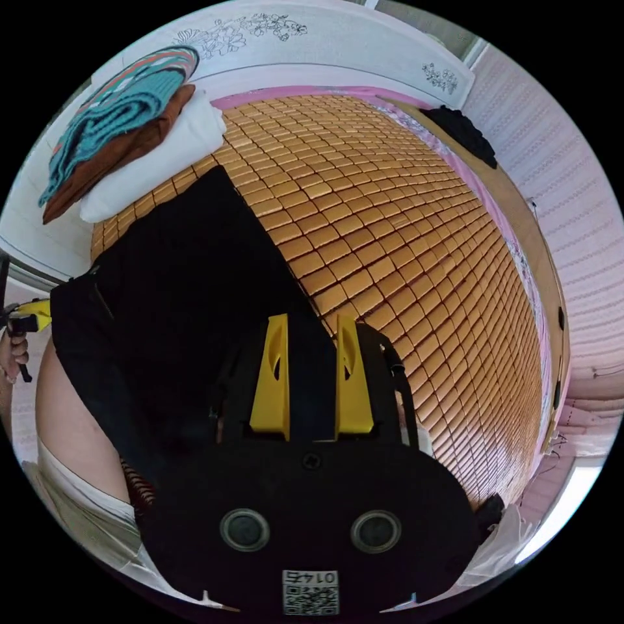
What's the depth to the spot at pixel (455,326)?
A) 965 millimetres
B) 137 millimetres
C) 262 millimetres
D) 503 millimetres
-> C
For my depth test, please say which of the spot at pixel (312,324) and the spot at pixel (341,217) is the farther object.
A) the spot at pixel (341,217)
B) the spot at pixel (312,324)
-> A
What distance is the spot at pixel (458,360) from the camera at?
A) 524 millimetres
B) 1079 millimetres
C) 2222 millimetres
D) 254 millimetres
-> D
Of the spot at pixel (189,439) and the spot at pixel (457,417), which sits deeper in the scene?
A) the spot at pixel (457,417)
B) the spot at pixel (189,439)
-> A
